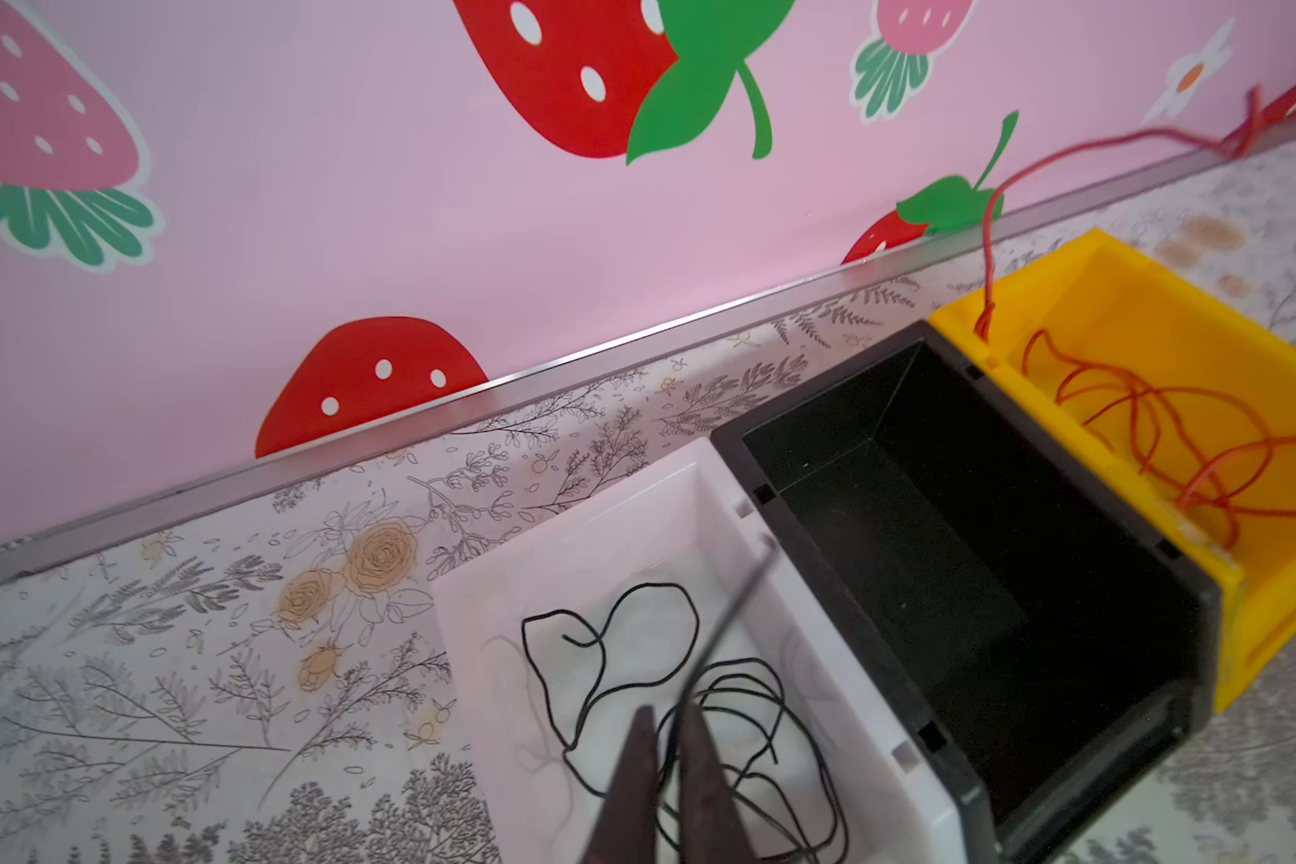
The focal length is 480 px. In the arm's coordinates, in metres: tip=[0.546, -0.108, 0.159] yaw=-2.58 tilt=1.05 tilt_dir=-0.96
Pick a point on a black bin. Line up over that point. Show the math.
Black bin: pixel (1024, 619)
Where the gripper would land: (692, 765)
Gap right in the picture ≈ 0.163 m
Gap up in the picture ≈ 0.055 m
Picture right, in the arm's axes = (cos(yaw), sin(yaw)) = (cos(-2.58), sin(-2.58)) = (-0.846, -0.533)
Picture up, in the arm's axes = (-sin(yaw), cos(yaw)) = (0.533, -0.846)
Move = gap right × picture right + gap up × picture up = 0.163 × (-0.846, -0.533) + 0.055 × (0.533, -0.846) = (-0.109, -0.133) m
New position = tip + move = (0.546, -0.108) + (-0.109, -0.133) = (0.437, -0.241) m
Distance to move = √((-0.109)² + (-0.133)²) = 0.172 m
Lined up already (within 0.02 m)? 0.172 ≥ 0.02, so no
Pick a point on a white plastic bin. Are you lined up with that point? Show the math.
White plastic bin: pixel (674, 526)
Where the gripper would land: (692, 765)
Gap right in the picture ≈ -0.004 m
Gap up in the picture ≈ 0.086 m
Picture right, in the arm's axes = (cos(yaw), sin(yaw)) = (cos(-2.58), sin(-2.58)) = (-0.846, -0.533)
Picture up, in the arm's axes = (-sin(yaw), cos(yaw)) = (0.533, -0.846)
Move = gap right × picture right + gap up × picture up = -0.004 × (-0.846, -0.533) + 0.086 × (0.533, -0.846) = (0.049, -0.071) m
New position = tip + move = (0.546, -0.108) + (0.049, -0.071) = (0.595, -0.179) m
Distance to move = √(0.049² + (-0.071)²) = 0.086 m
Lined up (within 0.02 m)? 0.086 ≥ 0.02, so no
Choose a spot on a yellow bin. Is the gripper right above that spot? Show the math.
Yellow bin: pixel (1120, 313)
Where the gripper would land: (692, 765)
Gap right in the picture ≈ 0.235 m
Gap up in the picture ≈ 0.188 m
Picture right, in the arm's axes = (cos(yaw), sin(yaw)) = (cos(-2.58), sin(-2.58)) = (-0.846, -0.533)
Picture up, in the arm's axes = (-sin(yaw), cos(yaw)) = (0.533, -0.846)
Move = gap right × picture right + gap up × picture up = 0.235 × (-0.846, -0.533) + 0.188 × (0.533, -0.846) = (-0.099, -0.284) m
New position = tip + move = (0.546, -0.108) + (-0.099, -0.284) = (0.447, -0.392) m
Distance to move = √((-0.099)² + (-0.284)²) = 0.301 m
Lined up (within 0.02 m)? 0.301 ≥ 0.02, so no
